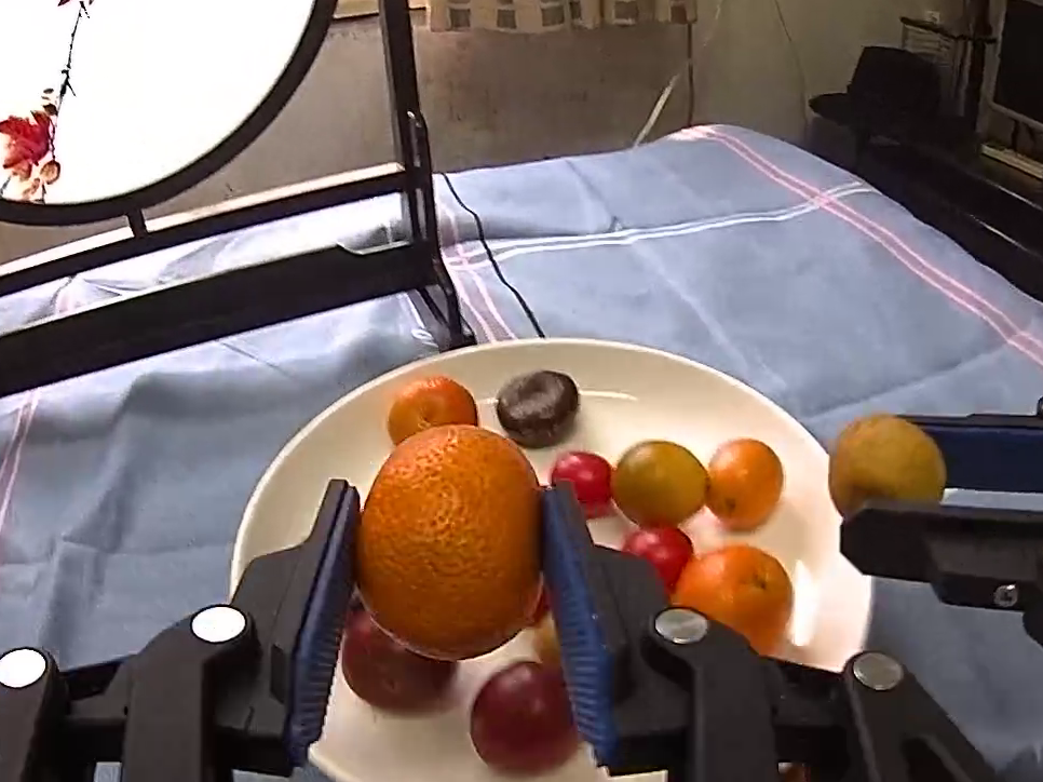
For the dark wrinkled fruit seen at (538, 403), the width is 4.1 centimetres.
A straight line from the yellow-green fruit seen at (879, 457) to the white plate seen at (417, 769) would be 17.0 centimetres long.
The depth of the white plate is 18.7 centimetres.
